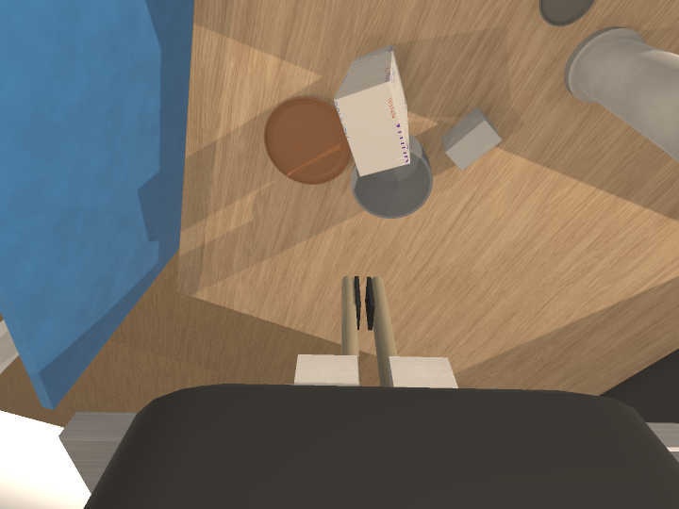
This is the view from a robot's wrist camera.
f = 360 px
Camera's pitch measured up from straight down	40°
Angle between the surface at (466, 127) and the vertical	0°
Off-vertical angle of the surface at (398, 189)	11°
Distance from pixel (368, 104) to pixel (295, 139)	10.8 inches
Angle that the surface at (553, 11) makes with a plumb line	90°
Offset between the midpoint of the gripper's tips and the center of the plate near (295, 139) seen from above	7.6 inches
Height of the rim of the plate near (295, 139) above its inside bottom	0.4 inches
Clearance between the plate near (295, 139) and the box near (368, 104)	1.4 inches
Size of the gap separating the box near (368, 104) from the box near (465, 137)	3.0 inches
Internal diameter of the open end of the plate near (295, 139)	5.8 inches
